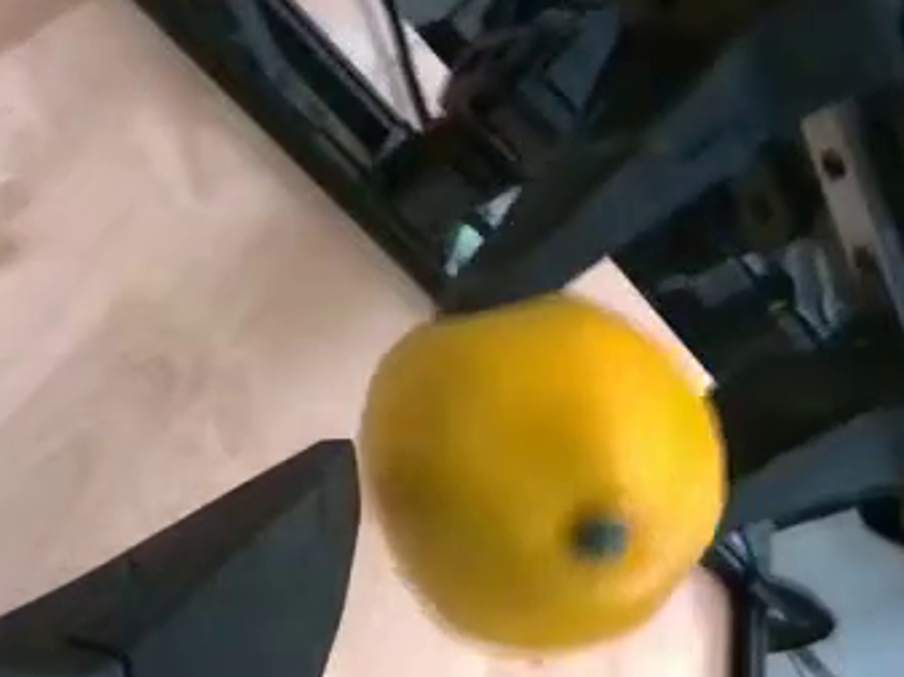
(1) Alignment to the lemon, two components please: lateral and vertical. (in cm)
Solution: Left: 1.2 cm, up: 0.6 cm.
